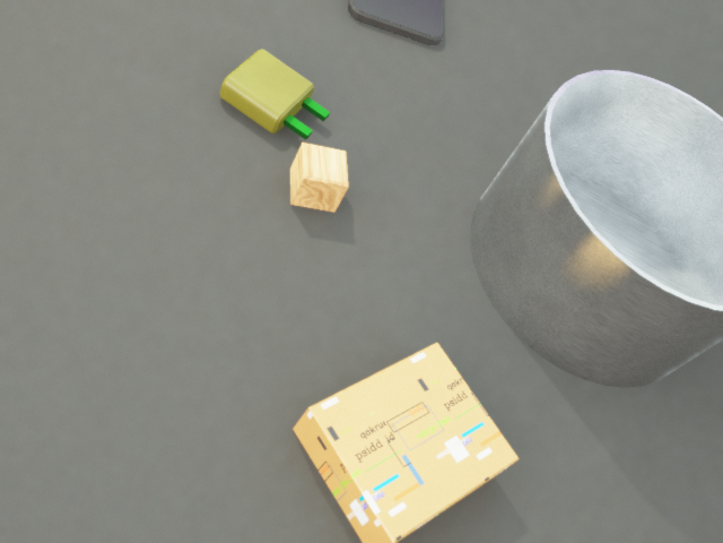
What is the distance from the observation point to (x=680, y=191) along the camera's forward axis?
0.560m

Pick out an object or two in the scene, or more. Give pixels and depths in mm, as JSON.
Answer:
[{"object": "cube", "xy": [319, 178], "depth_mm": 467}, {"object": "charger", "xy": [271, 94], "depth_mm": 502}, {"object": "box", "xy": [403, 445], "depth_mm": 394}]

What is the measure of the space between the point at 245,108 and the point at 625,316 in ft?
0.818

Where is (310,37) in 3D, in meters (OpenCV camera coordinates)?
(-0.035, -0.160, 0.571)

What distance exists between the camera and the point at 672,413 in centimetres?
50.2

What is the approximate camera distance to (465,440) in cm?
40.8

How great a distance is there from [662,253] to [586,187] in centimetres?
6.9

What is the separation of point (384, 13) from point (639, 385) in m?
0.313

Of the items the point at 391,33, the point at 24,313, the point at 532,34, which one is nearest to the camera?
the point at 24,313

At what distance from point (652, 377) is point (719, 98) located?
33.8cm

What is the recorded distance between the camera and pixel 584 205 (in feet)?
1.877

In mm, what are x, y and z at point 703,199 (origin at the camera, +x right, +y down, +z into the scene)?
(225, -47, 550)

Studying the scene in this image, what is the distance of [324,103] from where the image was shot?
21.30 inches

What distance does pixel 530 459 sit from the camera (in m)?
0.448

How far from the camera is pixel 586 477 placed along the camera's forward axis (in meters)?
0.454

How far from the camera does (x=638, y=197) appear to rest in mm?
581

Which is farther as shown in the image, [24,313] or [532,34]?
[532,34]

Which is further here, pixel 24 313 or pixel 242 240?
pixel 242 240
